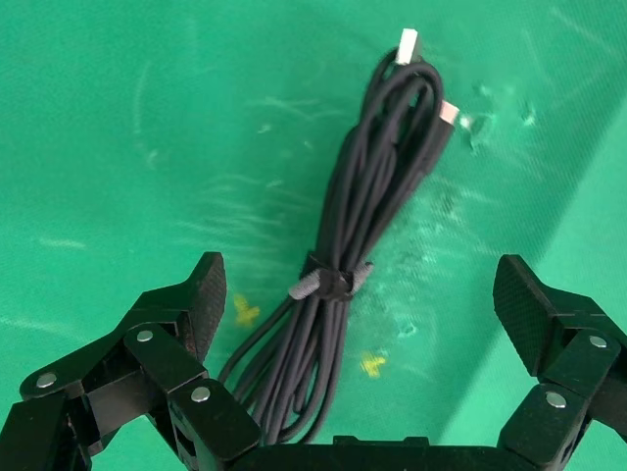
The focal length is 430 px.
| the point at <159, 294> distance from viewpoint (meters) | 0.129 |
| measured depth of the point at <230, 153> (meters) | 0.190 |
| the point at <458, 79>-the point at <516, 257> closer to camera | point at <516, 257> |
